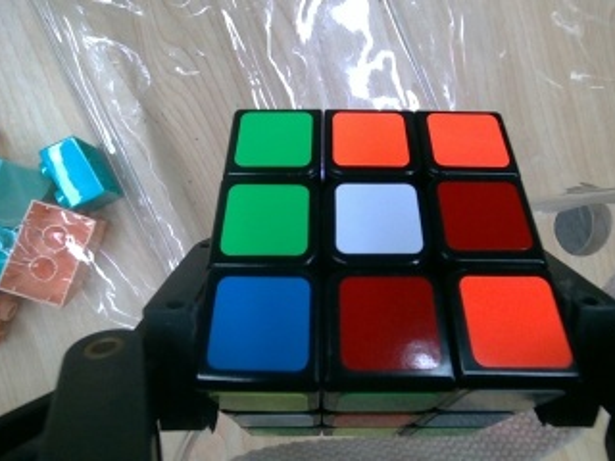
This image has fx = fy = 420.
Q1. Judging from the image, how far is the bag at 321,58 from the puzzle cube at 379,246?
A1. Around 21.4 centimeters.

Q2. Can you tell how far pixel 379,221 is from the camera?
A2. That's 7.5 centimeters.

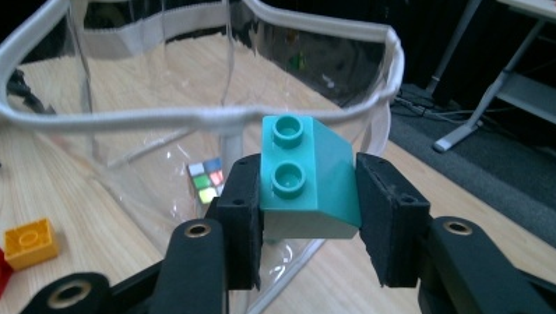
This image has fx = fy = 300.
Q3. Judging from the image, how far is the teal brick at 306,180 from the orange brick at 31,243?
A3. Around 29.4 centimeters.

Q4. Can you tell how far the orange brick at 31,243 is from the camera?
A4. That's 26.6 centimeters.

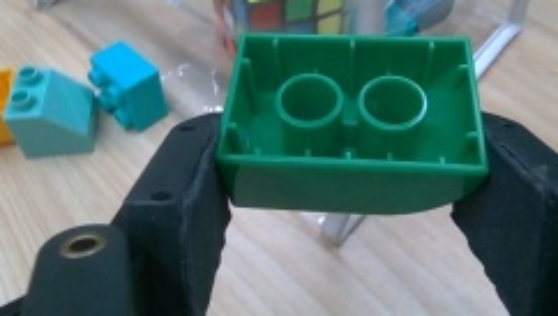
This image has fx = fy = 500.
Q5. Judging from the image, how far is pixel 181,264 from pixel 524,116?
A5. Around 24.9 centimeters.

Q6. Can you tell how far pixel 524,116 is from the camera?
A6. That's 26.7 centimeters.

